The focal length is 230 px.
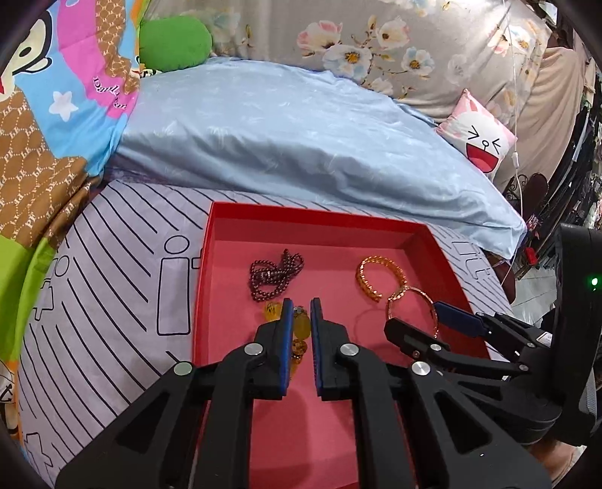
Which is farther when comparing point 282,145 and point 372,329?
point 282,145

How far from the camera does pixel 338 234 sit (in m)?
0.23

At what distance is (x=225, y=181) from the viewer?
1.089 ft

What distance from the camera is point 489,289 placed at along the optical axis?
0.919 feet

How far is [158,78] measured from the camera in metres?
0.46

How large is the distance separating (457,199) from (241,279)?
18.71 inches

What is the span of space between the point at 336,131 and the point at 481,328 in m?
0.40

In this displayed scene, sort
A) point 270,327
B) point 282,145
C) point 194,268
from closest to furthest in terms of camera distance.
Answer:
point 270,327, point 194,268, point 282,145

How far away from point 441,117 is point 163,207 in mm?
1245

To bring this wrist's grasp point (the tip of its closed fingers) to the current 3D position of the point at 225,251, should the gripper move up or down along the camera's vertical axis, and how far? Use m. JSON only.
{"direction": "up", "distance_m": 0.029}

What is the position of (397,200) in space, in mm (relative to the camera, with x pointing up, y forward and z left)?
(81, 399, -178)

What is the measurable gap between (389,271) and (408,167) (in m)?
0.26

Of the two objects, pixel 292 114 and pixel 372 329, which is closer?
pixel 372 329

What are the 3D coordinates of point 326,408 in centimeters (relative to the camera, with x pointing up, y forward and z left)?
(-12.2, 14.0, -1.9)

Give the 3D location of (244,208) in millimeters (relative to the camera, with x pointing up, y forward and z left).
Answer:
(31, 191, 48)

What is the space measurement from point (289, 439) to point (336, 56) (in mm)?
1170

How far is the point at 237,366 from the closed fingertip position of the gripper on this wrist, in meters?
0.07

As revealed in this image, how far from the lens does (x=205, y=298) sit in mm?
155

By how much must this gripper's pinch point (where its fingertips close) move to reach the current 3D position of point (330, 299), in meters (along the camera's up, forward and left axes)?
(-0.016, 0.075, -0.027)

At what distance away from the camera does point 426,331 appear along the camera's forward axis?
20.4 centimetres

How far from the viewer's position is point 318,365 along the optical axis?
2.83 inches

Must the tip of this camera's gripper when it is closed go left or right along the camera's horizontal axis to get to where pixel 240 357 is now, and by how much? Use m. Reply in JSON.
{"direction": "left", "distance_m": 0.020}

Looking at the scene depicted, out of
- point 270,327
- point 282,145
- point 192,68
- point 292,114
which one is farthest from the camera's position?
point 192,68

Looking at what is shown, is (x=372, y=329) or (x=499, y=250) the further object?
(x=499, y=250)

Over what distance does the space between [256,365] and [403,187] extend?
396 mm

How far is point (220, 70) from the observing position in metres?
0.60

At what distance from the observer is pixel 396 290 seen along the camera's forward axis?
0.755 feet
